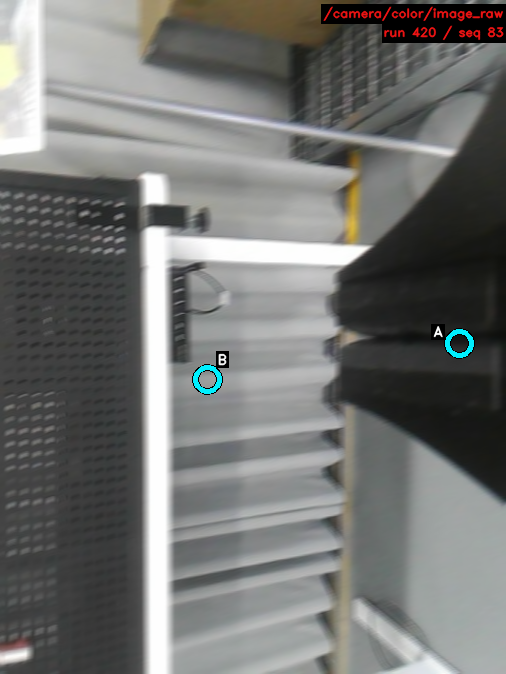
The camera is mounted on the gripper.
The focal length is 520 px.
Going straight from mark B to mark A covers 1.46 metres.
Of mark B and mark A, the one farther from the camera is mark B.
